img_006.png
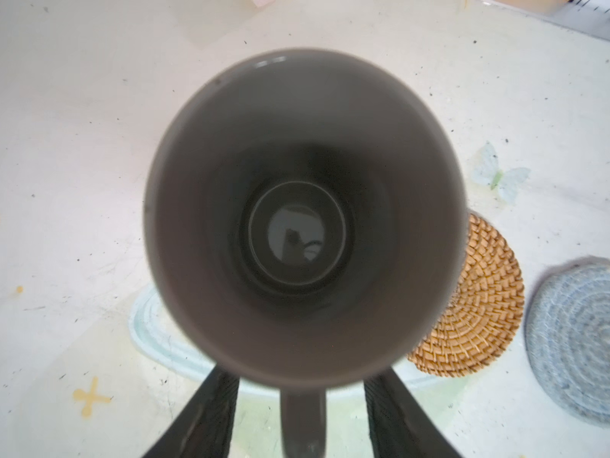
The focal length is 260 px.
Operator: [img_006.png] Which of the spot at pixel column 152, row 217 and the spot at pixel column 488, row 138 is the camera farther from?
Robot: spot at pixel column 488, row 138
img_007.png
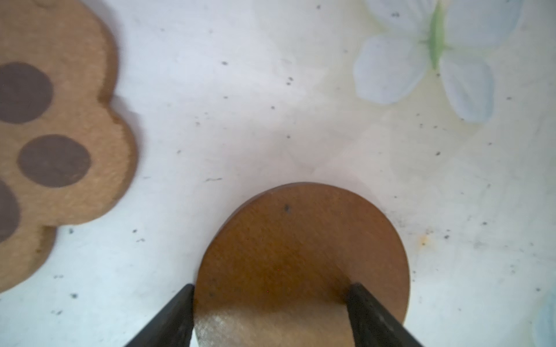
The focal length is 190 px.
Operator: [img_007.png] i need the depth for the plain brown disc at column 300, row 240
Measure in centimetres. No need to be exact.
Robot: 9
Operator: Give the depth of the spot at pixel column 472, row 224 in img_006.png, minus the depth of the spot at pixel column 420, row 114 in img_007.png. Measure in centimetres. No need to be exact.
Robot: 8
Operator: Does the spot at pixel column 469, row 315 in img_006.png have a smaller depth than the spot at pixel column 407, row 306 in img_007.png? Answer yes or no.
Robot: no
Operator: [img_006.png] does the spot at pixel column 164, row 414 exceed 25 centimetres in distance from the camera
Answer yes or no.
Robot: no
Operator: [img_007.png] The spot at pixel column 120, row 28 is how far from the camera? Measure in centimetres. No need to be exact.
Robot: 8
